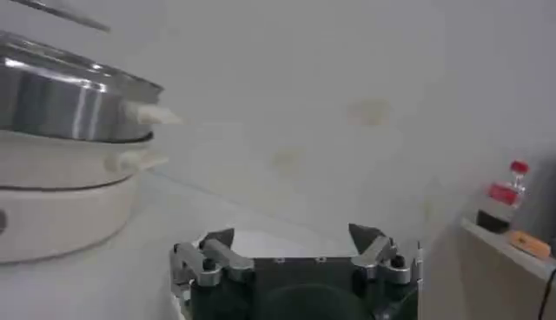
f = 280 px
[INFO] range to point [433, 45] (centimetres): 62.3
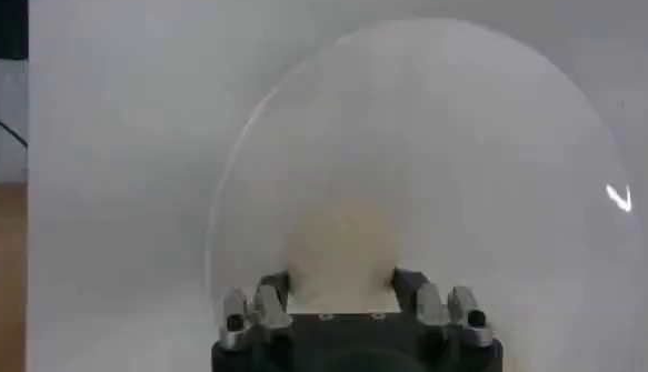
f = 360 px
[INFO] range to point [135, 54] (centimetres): 22.8
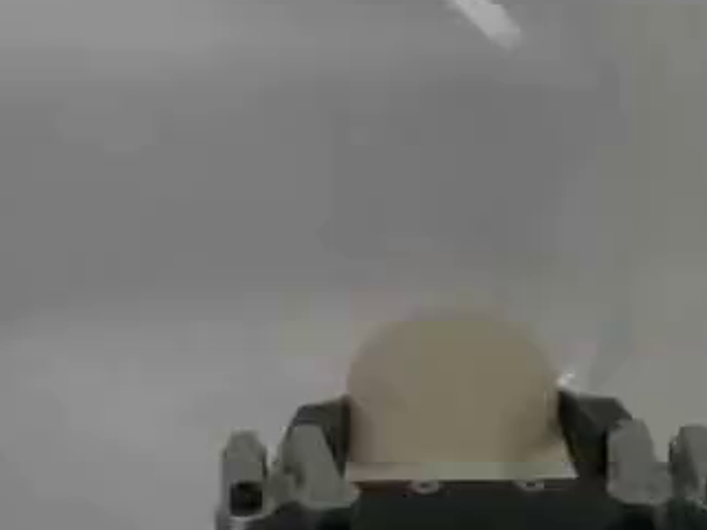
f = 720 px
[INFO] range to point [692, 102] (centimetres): 34.4
